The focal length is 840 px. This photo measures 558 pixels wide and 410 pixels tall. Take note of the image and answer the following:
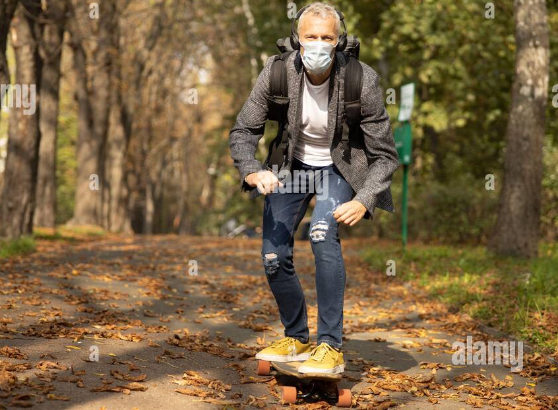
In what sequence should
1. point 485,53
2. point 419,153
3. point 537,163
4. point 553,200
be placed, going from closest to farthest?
point 537,163 < point 553,200 < point 485,53 < point 419,153

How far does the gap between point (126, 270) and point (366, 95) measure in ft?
24.4

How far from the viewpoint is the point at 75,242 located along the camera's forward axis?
1736cm

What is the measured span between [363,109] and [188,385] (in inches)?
79.1

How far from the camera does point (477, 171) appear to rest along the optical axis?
2431 cm

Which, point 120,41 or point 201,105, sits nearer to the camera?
point 120,41

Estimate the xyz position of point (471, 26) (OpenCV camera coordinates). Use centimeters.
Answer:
(472, -438, 2060)

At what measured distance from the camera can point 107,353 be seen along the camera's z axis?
19.6 feet

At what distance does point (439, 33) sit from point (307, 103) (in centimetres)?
1648

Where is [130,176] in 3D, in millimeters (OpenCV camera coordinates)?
(-6359, -1231, 36249)

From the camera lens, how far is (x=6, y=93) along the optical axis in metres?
13.5

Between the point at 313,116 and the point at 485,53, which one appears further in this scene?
the point at 485,53

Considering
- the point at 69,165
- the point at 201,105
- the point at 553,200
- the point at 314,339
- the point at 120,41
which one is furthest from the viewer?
the point at 69,165

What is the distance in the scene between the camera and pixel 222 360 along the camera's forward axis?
619 centimetres

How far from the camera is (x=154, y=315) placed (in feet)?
26.4

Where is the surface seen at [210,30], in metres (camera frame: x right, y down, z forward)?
(-2.59, -6.56, 31.73)

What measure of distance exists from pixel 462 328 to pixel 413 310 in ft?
4.53

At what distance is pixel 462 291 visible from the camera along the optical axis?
992cm

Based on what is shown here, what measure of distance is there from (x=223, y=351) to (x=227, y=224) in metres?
46.6

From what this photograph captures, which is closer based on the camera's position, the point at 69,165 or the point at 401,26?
the point at 401,26

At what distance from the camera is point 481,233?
1738 cm

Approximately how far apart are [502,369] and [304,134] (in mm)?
2658

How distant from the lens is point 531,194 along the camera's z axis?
12.9 m
